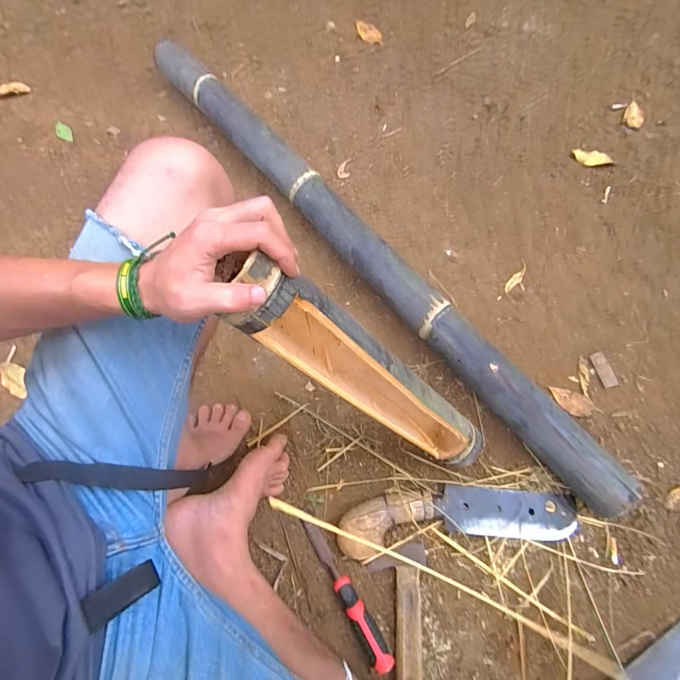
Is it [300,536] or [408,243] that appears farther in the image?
[408,243]

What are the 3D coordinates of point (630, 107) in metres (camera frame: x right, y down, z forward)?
(0.699, -0.561, 0.921)

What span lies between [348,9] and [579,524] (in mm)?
1329

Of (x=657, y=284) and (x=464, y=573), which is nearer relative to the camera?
(x=464, y=573)

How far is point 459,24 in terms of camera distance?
1.020m

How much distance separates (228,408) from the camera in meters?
0.686

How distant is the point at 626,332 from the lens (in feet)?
2.430

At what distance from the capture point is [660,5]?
1.026m

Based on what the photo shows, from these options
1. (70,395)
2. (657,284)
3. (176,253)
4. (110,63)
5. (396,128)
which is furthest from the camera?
(110,63)

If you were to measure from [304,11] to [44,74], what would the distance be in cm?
71.3

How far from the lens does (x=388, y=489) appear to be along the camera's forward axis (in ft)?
2.010

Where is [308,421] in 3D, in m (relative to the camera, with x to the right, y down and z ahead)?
(-0.056, 0.144, 0.679)

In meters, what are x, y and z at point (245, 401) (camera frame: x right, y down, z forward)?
(-0.172, 0.112, 0.696)

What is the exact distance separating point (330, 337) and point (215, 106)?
68.4cm

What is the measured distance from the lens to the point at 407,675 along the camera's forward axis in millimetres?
518

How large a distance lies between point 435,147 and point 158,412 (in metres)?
0.828

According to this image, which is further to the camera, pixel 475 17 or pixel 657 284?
pixel 475 17

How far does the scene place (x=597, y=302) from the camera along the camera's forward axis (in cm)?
75.9

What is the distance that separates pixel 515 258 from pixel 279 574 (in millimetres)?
726

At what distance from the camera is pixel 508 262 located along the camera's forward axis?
787mm

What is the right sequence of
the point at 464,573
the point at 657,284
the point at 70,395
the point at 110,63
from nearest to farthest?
the point at 70,395 → the point at 464,573 → the point at 657,284 → the point at 110,63

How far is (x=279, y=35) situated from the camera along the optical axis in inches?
40.62

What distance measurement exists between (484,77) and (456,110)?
130 mm
